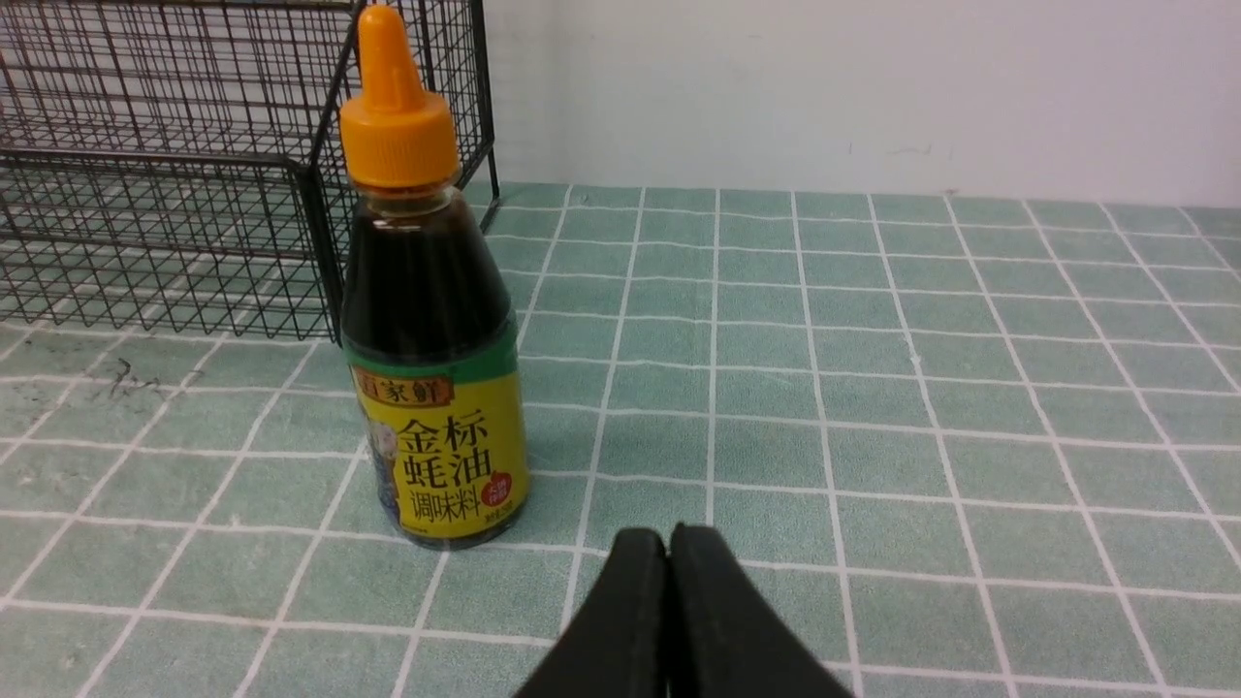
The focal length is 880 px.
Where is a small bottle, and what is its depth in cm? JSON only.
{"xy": [429, 326], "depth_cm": 27.0}
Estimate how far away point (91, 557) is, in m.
0.322
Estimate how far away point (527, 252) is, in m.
0.509
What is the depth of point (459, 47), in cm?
50.5
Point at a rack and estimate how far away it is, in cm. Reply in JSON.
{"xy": [178, 197], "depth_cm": 55.0}
